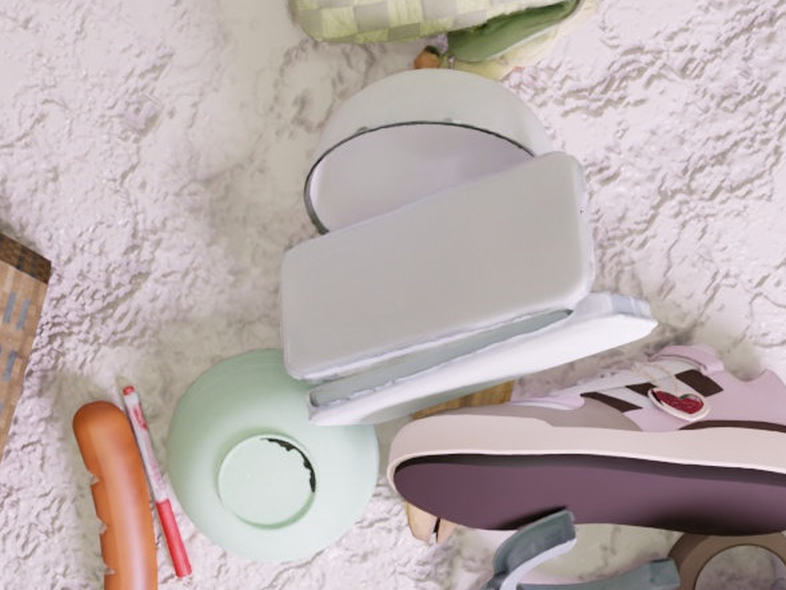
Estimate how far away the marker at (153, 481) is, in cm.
86.3
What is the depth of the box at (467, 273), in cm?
73.2
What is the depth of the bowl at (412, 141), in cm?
74.3
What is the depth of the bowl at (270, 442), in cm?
82.4
